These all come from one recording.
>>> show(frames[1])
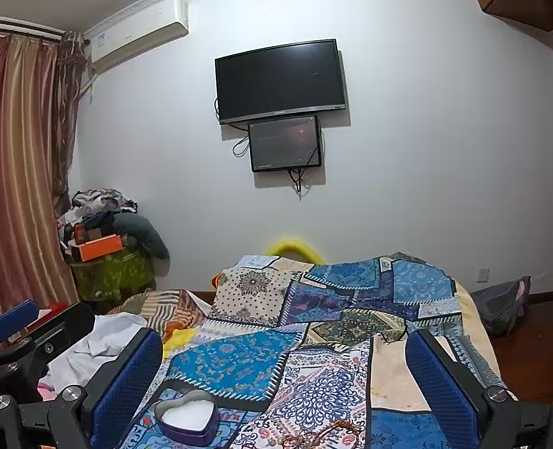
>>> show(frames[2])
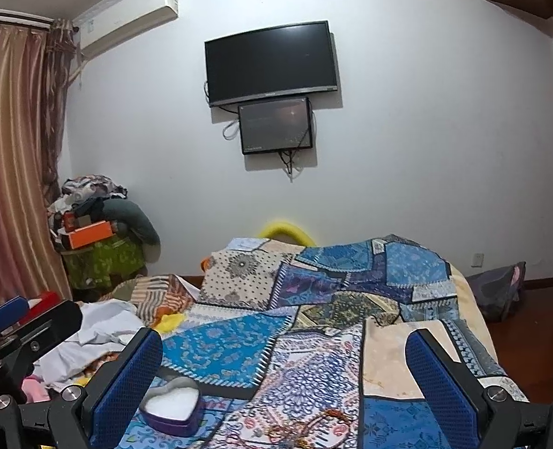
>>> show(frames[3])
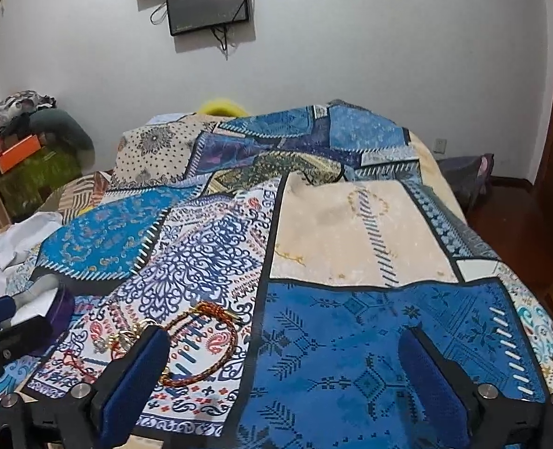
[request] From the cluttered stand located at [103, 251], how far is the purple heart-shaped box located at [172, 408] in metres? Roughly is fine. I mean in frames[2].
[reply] 1.5 meters
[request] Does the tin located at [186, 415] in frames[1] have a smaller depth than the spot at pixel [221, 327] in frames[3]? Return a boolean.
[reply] false
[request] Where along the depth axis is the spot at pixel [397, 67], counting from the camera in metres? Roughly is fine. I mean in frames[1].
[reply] 1.4 meters
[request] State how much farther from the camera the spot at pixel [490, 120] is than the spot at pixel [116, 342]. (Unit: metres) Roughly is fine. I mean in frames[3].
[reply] 1.2 meters
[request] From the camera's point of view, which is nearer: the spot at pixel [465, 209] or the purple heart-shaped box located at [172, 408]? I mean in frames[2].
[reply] the purple heart-shaped box located at [172, 408]
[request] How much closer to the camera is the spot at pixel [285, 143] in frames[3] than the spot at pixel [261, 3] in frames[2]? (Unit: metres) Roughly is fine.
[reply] 0.7 meters
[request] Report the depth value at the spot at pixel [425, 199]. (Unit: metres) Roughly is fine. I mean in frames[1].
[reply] 1.5 meters
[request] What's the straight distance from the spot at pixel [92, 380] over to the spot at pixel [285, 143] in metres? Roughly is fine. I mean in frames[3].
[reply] 0.7 meters
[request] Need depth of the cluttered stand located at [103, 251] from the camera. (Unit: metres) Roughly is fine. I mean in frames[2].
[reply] 1.5 meters
